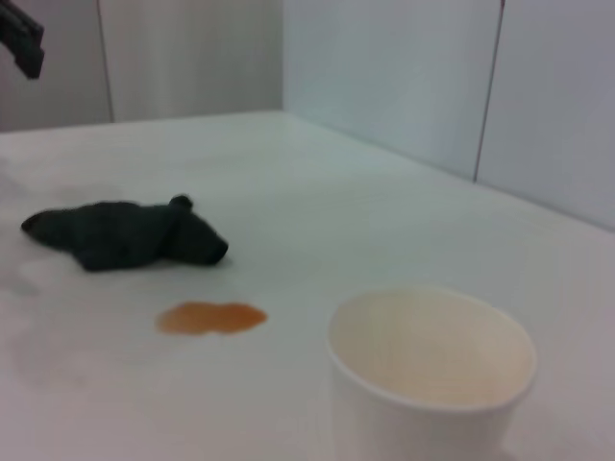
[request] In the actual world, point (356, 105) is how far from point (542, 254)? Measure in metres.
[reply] Around 0.356 m.
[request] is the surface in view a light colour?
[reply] Yes, it's white.
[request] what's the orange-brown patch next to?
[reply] It's on the white surface next to the crumpled dark cloth.
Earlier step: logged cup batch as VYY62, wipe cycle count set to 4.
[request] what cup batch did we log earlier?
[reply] The cup batch was logged as VYY62.
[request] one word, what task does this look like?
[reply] Cleaning
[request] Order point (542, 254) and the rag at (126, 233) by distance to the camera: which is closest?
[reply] The rag at (126, 233).
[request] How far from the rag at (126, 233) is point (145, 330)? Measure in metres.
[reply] Around 0.082 m.
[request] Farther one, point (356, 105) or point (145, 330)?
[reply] Point (356, 105).
